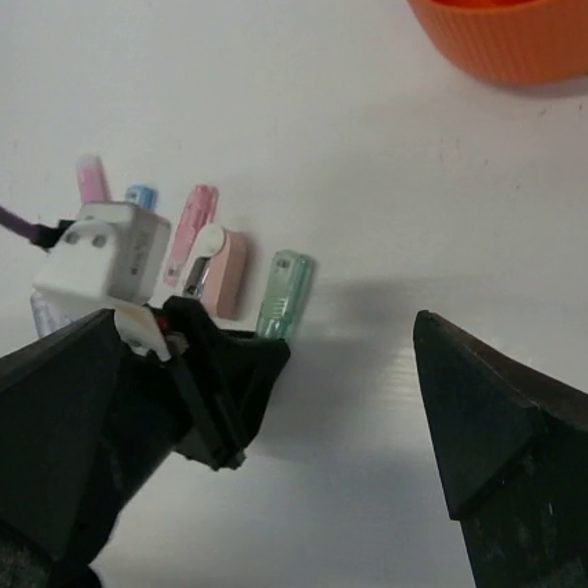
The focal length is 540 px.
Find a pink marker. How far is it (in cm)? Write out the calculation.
Pixel: (198, 212)
Edge pixels: (169, 285), (208, 187)
Size in the image = √((208 - 169)² + (285 - 187)²) = 105 px
True size ≈ 8.4 cm
Distance from the camera = focal length · true size / size in the image = 540 · 8.4 / 105 = 43.2 cm
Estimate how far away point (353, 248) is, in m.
0.361
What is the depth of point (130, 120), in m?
0.517
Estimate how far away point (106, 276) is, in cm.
22.3
